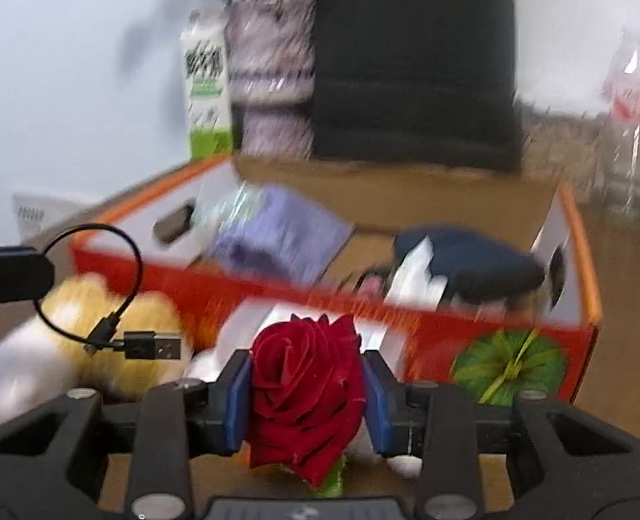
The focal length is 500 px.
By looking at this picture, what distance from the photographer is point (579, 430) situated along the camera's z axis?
7.7cm

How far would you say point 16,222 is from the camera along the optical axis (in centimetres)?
126.6

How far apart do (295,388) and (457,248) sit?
0.827 feet

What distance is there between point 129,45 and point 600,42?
0.822 metres

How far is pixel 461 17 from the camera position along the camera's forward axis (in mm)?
510

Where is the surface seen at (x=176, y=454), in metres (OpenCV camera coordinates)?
(-0.022, 0.030, 0.070)

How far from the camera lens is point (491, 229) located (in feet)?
1.437

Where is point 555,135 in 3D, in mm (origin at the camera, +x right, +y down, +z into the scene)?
(277, -144, 524)

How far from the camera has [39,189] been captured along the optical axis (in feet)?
3.809

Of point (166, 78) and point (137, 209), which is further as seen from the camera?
point (166, 78)

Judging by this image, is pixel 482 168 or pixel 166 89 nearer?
pixel 482 168

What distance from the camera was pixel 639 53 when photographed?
494 mm

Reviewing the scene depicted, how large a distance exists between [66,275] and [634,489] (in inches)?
18.34

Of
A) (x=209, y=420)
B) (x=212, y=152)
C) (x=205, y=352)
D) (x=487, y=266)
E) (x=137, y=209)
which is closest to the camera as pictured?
(x=209, y=420)

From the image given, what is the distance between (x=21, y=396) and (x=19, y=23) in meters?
1.140

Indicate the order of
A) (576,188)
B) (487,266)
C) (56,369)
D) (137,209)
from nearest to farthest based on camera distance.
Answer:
(56,369), (487,266), (137,209), (576,188)

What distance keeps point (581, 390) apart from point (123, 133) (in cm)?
95.1

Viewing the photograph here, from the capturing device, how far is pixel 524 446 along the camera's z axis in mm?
77

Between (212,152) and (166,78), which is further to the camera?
(166,78)

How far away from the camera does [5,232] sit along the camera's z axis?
1.332 metres

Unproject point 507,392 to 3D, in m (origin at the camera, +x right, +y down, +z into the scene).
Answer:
(0.097, 0.069, 0.240)

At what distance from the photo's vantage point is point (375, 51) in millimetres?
574

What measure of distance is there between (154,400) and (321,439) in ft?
0.169
